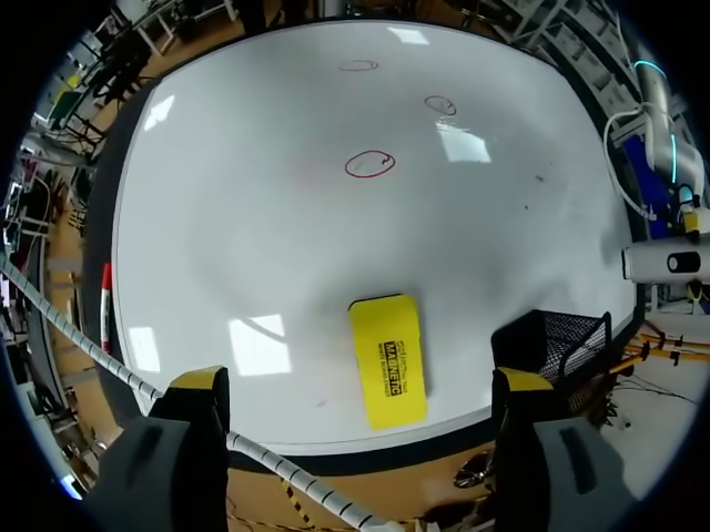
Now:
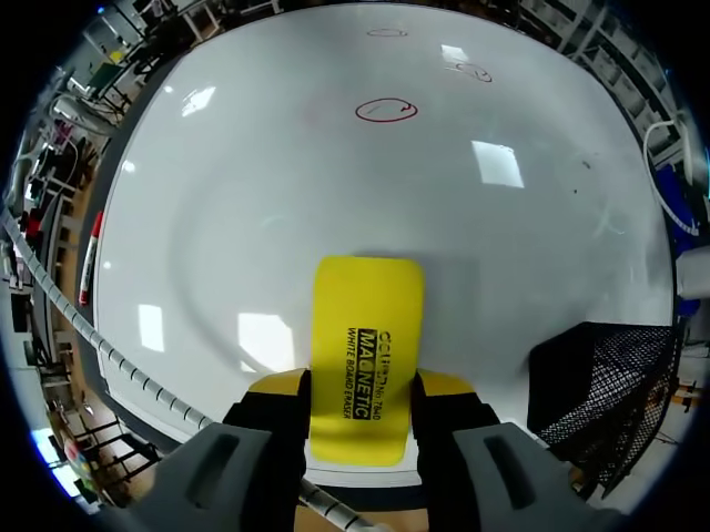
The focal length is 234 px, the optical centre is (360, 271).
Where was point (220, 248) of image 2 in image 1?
[257, 297]
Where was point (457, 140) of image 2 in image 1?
[431, 182]
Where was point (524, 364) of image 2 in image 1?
[488, 344]
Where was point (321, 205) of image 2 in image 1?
[333, 256]
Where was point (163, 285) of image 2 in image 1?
[207, 331]
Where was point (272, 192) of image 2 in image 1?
[291, 248]
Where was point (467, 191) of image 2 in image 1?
[437, 229]
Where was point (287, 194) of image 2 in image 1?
[305, 249]
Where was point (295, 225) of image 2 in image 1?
[316, 274]
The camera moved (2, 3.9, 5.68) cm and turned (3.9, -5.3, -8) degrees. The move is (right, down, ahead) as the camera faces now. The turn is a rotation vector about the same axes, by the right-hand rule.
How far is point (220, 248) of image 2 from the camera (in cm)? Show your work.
Same point in image 1: (257, 297)
Lens distortion: too large to triangulate
Depth by eye: about 13.6 cm
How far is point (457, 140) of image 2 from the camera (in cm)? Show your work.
Same point in image 1: (431, 182)
Lens distortion: too large to triangulate
Depth by eye: about 13.8 cm
